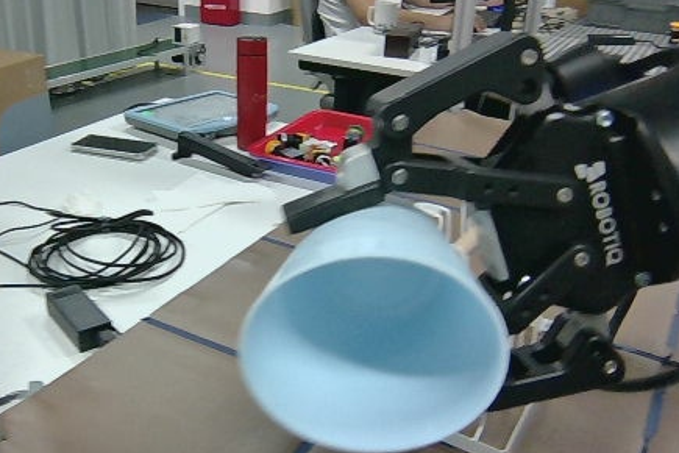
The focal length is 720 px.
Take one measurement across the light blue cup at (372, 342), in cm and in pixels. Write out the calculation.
True size ≈ 8.8 cm
Opposite edges: (276, 422), (467, 264)
Apparent size = √((467 − 276)² + (422 − 264)²) = 248 px
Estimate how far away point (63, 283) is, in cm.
97.8
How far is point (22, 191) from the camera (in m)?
1.261
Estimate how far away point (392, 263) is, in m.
0.290
